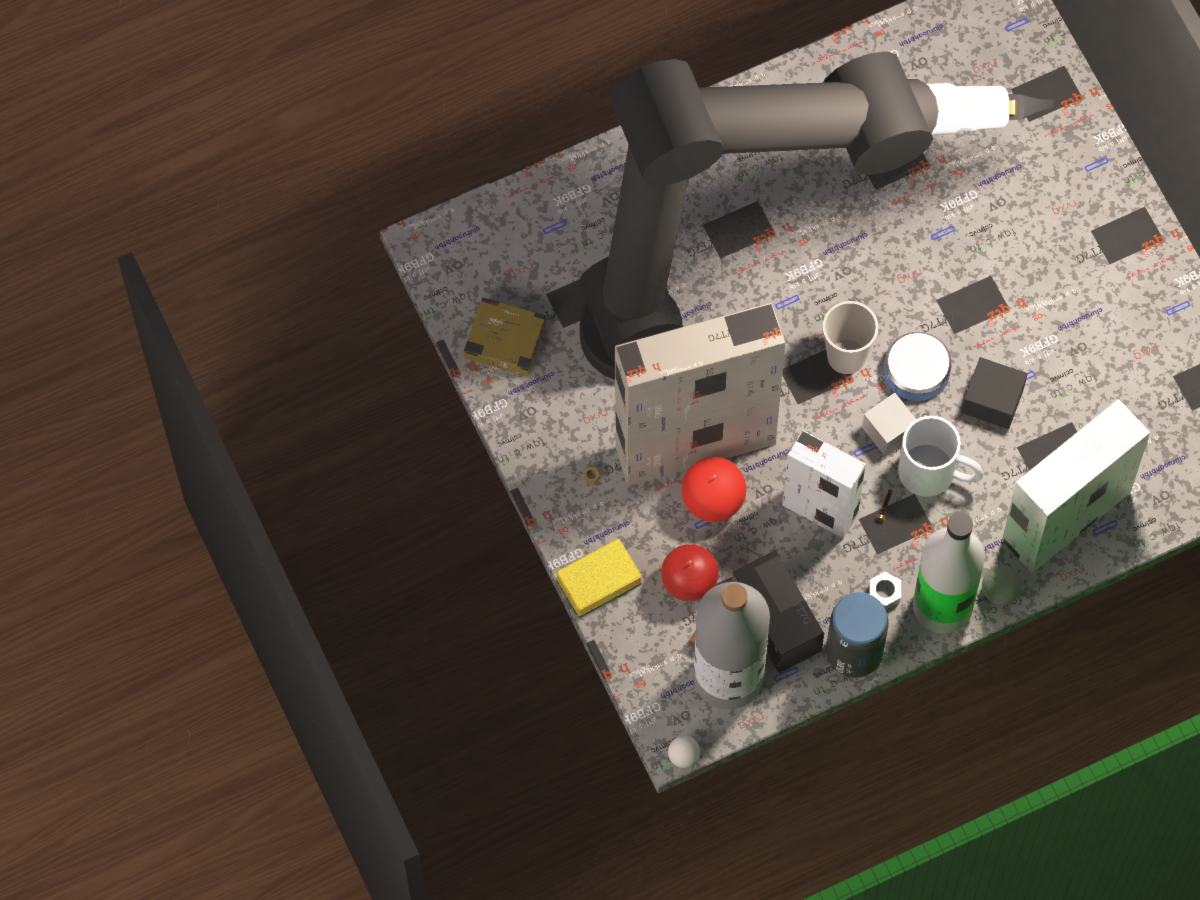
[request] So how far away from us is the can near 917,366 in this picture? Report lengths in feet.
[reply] 18.0 ft
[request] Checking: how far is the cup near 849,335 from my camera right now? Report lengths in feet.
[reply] 18.1 ft
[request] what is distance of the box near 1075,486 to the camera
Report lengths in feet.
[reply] 17.2 ft
